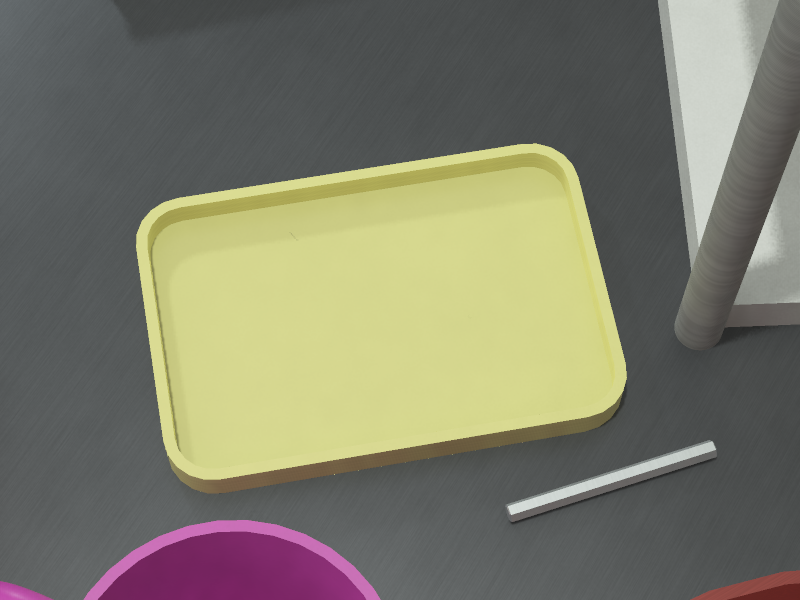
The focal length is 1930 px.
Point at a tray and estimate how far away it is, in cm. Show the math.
Position in the image: (376, 317)
Opposite edges: (151, 353), (603, 277)
Size in pixels = √((603 − 151)² + (353 − 277)²) = 458 px
Actual size ≈ 13.8 cm
Depth = focal length × actual size ÷ size in pixels = 1930 × 13.8 ÷ 458 = 58.2 cm
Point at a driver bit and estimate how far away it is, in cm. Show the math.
Position in the image: (610, 480)
Opposite edges: (507, 513), (715, 447)
Size in pixels = √((715 − 507)² + (513 − 447)²) = 218 px
Actual size ≈ 6.5 cm
Depth = focal length × actual size ÷ size in pixels = 1930 × 6.5 ÷ 218 = 57.5 cm
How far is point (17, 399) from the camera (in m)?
0.58
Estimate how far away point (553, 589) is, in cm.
55.8
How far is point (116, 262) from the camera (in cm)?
60.2
